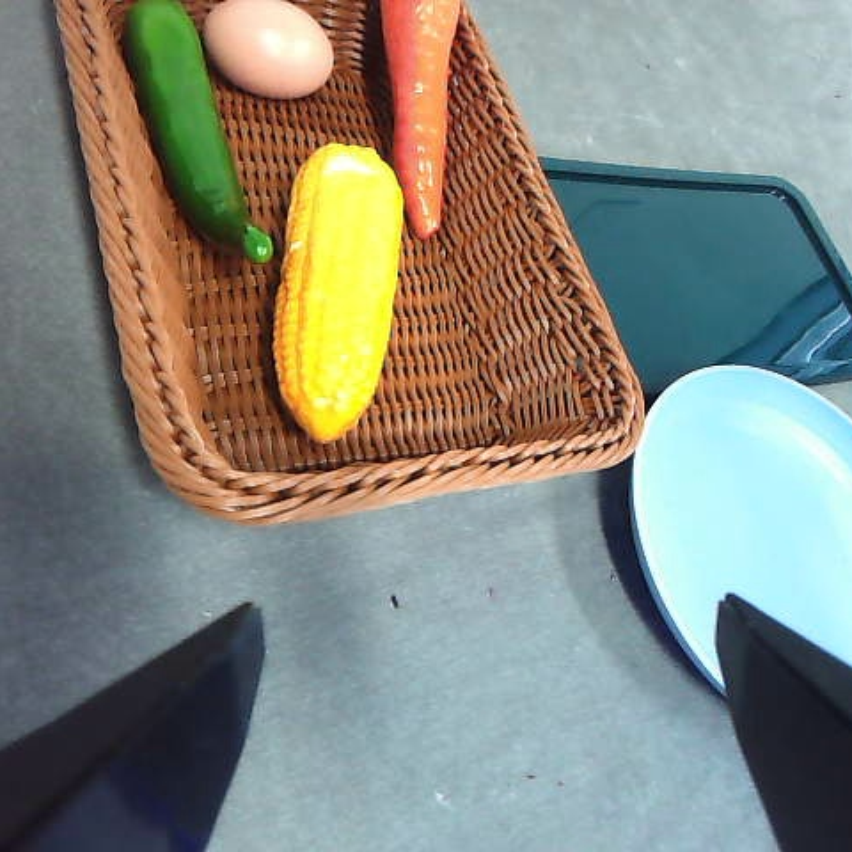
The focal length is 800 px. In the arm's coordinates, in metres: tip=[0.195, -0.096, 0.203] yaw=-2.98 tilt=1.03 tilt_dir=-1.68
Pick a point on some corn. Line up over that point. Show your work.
Corn: at (338, 283)
Where the gripper would land: (271, 824)
Error right in the picture: about -0.015 m (measured in the arm's xy plane; from this camera angle, the point appears right of the landing spot)
Error up in the picture: about 0.176 m
Picture right, in the arm's axes = (cos(yaw), sin(yaw)) = (cos(-2.98), sin(-2.98)) = (-0.987, -0.161)
Picture up, in the arm's axes = (-sin(yaw), cos(yaw)) = (0.161, -0.987)
Move = error right * picture right + error up * picture up = -0.015 * (-0.987, -0.161) + 0.176 * (0.161, -0.987) = (0.043, -0.171) m
Goal = tip + move = (0.195, -0.096) + (0.043, -0.171) = (0.238, -0.267) m
Length of the move = sqrt(0.043^2 + (-0.171)^2) = 0.176 m
Already lined up (within 0.02 m)? 0.176 >= 0.02, so no
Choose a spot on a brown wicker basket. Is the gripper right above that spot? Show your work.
Brown wicker basket: at (180, 446)
Where the gripper would land: (271, 824)
Error right in the picture: about -0.054 m
Error up in the picture: about 0.089 m
Picture right, in the arm's axes = (cos(yaw), sin(yaw)) = (cos(-2.98), sin(-2.98)) = (-0.987, -0.161)
Picture up, in the arm's axes = (-sin(yaw), cos(yaw)) = (0.161, -0.987)
Move = error right * picture right + error up * picture up = -0.054 * (-0.987, -0.161) + 0.089 * (0.161, -0.987) = (0.068, -0.079) m
Goal = tip + move = (0.195, -0.096) + (0.068, -0.079) = (0.263, -0.175) m
Length of the move = sqrt(0.068^2 + (-0.079)^2) = 0.104 m
Lined up (within 0.02 m)? 0.104 >= 0.02, so no
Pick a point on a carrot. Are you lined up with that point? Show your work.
Carrot: at (416, 105)
Where the gripper would land: (271, 824)
Error right in the picture: about 0.009 m
Error up in the picture: about 0.300 m
Picture right, in the arm's axes = (cos(yaw), sin(yaw)) = (cos(-2.98), sin(-2.98)) = (-0.987, -0.161)
Picture up, in the arm's axes = (-sin(yaw), cos(yaw)) = (0.161, -0.987)
Move = error right * picture right + error up * picture up = 0.009 * (-0.987, -0.161) + 0.300 * (0.161, -0.987) = (0.039, -0.298) m
Goal = tip + move = (0.195, -0.096) + (0.039, -0.298) = (0.234, -0.394) m
Length of the move = sqrt(0.039^2 + (-0.298)^2) = 0.301 m
Lined up (within 0.02 m)? 0.301 >= 0.02, so no
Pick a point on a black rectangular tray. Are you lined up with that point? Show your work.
Black rectangular tray: at (712, 268)
Where the gripper would land: (271, 824)
Error right in the picture: about 0.223 m
Error up in the picture: about 0.327 m
Picture right, in the arm's axes = (cos(yaw), sin(yaw)) = (cos(-2.98), sin(-2.98)) = (-0.987, -0.161)
Picture up, in the arm's axes = (-sin(yaw), cos(yaw)) = (0.161, -0.987)
Move = error right * picture right + error up * picture up = 0.223 * (-0.987, -0.161) + 0.327 * (0.161, -0.987) = (-0.167, -0.359) m
Goal = tip + move = (0.195, -0.096) + (-0.167, -0.359) = (0.028, -0.455) m
Length of the move = sqrt((-0.167)^2 + (-0.359)^2) = 0.396 m
Lined up (within 0.02 m)? 0.396 >= 0.02, so no
